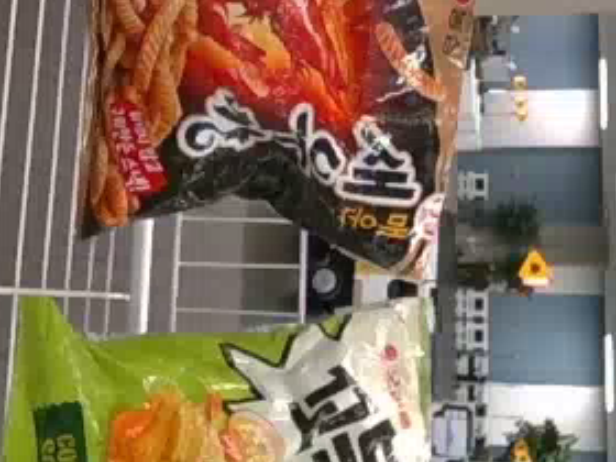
Input: The black bag at (271, 93) — depth? Round it.
Output: 41 cm.
Input: Which is nearer to the camera, would you say: the spot at pixel (159, 326) or the spot at pixel (78, 419)?
Output: The spot at pixel (78, 419).
Input: Depth to the spot at pixel (205, 104), please. Round it.
Output: 42 cm.
Input: Give the depth of the spot at pixel (155, 247) relative to the camera. Round it.
Output: 54 cm.
Input: I want the one farther from the camera, the spot at pixel (421, 335) or the spot at pixel (100, 359).
Output: The spot at pixel (421, 335).
Input: Checking: how far is the spot at pixel (333, 3) from my camera right now? Round it.
Output: 43 cm.
